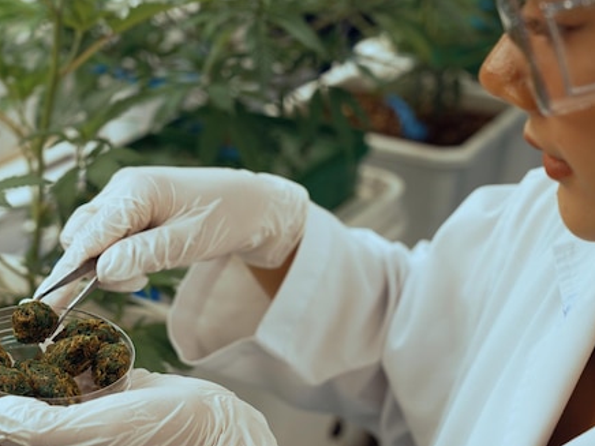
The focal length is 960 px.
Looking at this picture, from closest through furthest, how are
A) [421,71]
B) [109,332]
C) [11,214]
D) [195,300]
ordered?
[109,332]
[195,300]
[11,214]
[421,71]

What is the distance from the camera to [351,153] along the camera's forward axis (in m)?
1.41

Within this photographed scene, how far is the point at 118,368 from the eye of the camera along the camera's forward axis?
732 millimetres

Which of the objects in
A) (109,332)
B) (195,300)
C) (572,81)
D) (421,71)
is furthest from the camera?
(421,71)

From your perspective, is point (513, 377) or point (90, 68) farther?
point (90, 68)

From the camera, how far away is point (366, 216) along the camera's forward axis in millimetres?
1578

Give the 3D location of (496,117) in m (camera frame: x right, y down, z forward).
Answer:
(0.43, -0.22, 2.05)

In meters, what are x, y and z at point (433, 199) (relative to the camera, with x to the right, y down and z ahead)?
(0.26, -0.05, 1.87)

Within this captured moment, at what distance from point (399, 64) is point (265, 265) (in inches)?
43.1

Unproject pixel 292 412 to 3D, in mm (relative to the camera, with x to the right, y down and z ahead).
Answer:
(-7, 268, 1349)

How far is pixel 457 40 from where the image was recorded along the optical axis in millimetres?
1948

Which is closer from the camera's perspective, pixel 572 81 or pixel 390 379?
pixel 572 81

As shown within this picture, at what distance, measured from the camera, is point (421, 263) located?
114cm

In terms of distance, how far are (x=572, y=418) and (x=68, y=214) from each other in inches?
21.6

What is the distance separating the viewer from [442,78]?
2.01 meters

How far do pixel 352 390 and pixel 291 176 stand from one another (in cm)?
38

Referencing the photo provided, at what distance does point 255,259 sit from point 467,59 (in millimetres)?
1024

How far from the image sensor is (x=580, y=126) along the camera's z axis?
65 cm

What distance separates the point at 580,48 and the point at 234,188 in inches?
18.0

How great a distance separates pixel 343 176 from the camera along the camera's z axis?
1565 mm

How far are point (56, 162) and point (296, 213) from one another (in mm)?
413

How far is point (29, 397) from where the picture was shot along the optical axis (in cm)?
70

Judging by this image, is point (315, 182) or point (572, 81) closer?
point (572, 81)
